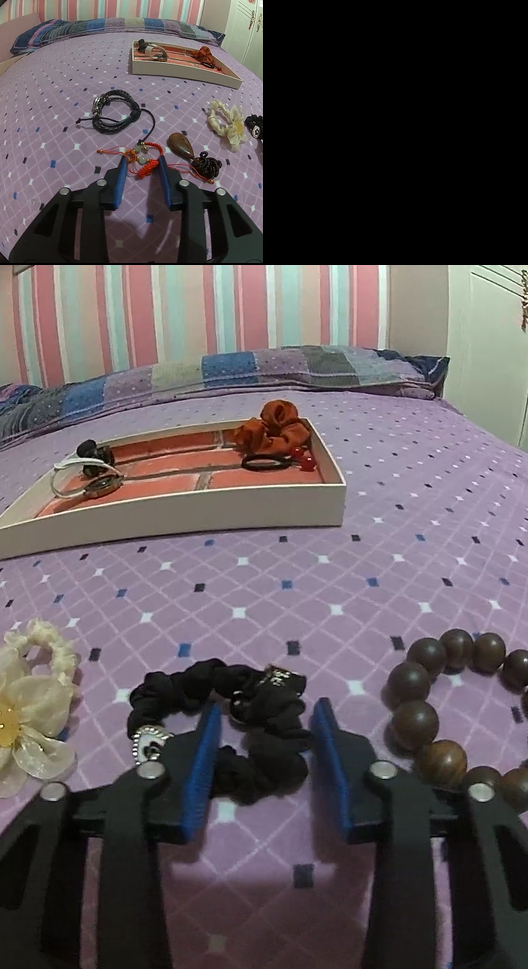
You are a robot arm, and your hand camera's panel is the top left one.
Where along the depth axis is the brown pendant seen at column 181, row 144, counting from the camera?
~13.1 centimeters
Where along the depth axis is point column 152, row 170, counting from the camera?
~12.1 centimeters
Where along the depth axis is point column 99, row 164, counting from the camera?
~12.3 centimeters
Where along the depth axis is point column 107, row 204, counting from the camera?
~6.4 centimeters
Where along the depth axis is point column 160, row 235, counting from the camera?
~8.0 centimeters
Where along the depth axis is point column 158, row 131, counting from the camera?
~15.5 centimeters
